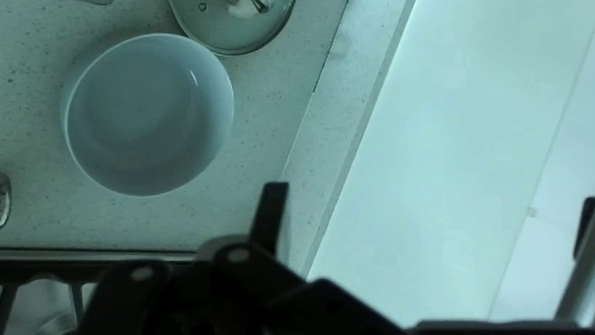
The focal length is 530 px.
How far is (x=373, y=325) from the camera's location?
87mm

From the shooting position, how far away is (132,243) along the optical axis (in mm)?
670

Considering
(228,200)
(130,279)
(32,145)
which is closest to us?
(130,279)

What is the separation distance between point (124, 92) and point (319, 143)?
26.5 centimetres

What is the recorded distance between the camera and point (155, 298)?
0.10 meters

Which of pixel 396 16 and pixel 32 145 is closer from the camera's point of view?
pixel 32 145

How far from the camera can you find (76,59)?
1.776ft

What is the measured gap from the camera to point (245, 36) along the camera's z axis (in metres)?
0.63

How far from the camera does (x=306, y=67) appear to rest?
719mm

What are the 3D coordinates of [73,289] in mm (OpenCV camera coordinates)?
(-241, 131, 600)

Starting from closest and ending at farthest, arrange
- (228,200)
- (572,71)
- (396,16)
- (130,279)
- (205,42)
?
(130,279) → (572,71) → (205,42) → (396,16) → (228,200)

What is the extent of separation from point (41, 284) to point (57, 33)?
0.904 ft

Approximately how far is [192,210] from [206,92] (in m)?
0.17

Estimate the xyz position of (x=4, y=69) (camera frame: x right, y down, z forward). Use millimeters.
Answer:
(-273, -92, 514)

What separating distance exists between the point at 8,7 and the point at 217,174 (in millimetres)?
304

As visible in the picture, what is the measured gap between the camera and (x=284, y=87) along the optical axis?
2.333 ft

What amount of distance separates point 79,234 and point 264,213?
54.7 cm

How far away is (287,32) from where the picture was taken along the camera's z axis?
680mm

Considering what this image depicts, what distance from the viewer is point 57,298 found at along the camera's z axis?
0.65 m

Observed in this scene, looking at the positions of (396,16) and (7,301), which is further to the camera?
(396,16)

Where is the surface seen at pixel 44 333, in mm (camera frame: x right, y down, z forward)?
(-306, 201, 678)

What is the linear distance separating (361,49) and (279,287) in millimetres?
621

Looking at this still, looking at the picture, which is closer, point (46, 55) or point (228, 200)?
point (46, 55)
